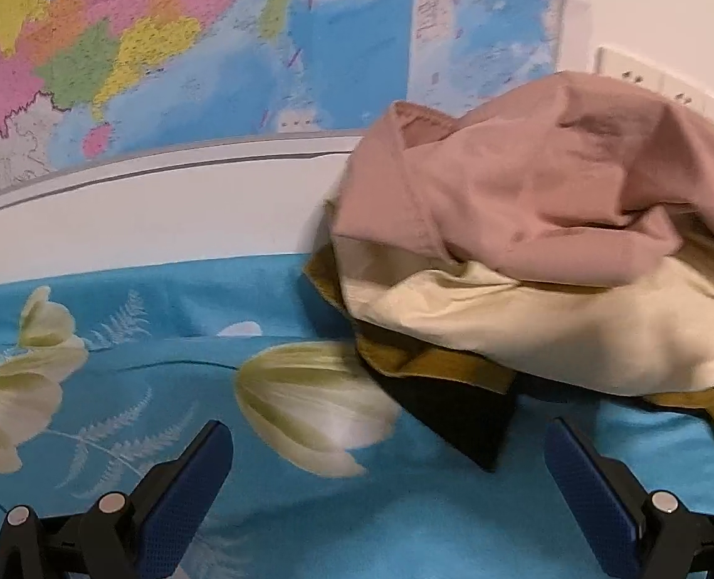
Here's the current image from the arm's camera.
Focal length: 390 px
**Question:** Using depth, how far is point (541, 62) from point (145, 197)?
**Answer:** roughly 14.5 inches

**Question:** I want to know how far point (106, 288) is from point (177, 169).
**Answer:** roughly 5.7 inches

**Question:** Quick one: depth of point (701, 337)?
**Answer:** roughly 7.0 inches

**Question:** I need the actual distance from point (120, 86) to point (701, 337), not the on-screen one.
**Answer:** roughly 18.7 inches

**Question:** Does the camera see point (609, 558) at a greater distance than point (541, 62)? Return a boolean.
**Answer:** false

